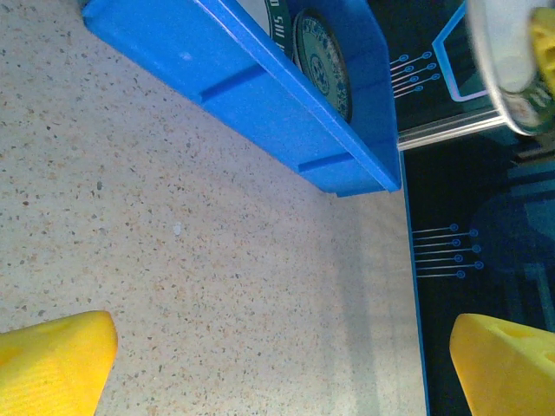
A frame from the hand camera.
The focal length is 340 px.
Give the lateral move that would center the gripper on the plate @ (316, 52). Use inches. Answer in JSON. Use signs: + is right. -> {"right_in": 1.7}
How far above or below the gripper's pointing line is the plate @ (316, 52) in the wrist camera image in inches? Answer in JSON. Use signs: + is up. -> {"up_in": 2.1}
